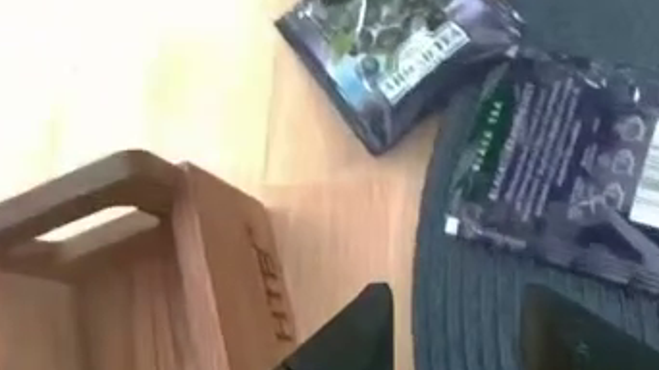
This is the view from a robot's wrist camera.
fingers to the narrow brown smooth wooden tray located at column 103, row 307 forward along the gripper's axis (inches):
3.7
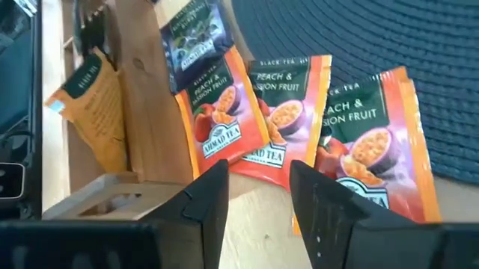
fingers to the navy sachet located at column 196, row 37 forward along the gripper's axis (inches):
4.5
